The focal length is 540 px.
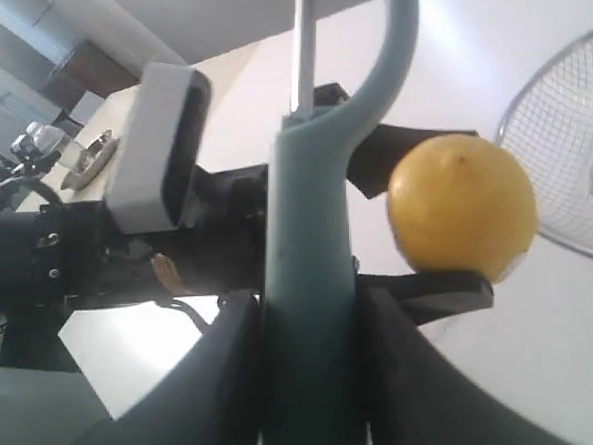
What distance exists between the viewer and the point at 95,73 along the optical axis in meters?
2.508

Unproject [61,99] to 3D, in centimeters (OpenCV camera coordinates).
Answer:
(-113.8, -59.7, 263.9)

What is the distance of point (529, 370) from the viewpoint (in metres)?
0.377

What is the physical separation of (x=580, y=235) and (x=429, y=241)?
0.769 ft

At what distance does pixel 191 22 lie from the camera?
6.322 ft

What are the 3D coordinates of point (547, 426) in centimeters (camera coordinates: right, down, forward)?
(15.5, 12.6, 35.0)

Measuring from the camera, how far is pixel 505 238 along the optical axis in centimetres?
19.3

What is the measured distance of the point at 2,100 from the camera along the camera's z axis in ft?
9.096

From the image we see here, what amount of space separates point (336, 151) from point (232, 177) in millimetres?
147

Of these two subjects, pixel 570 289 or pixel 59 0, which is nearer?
pixel 570 289

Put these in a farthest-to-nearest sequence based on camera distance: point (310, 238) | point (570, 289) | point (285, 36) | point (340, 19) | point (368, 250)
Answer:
point (285, 36)
point (340, 19)
point (368, 250)
point (570, 289)
point (310, 238)

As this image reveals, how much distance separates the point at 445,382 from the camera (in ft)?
0.257

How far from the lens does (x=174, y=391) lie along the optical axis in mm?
83

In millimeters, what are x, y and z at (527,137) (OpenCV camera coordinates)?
(177, -66, 418)

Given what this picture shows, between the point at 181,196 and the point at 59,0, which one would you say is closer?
the point at 181,196

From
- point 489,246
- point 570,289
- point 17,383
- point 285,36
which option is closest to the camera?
point 489,246

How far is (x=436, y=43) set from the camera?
0.703m

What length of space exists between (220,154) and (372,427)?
0.909 m

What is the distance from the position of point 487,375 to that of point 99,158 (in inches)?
53.00

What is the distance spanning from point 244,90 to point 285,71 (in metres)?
0.128

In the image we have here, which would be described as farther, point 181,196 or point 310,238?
point 181,196

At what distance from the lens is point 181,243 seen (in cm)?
25.6

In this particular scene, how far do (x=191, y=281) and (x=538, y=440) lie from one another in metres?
0.217
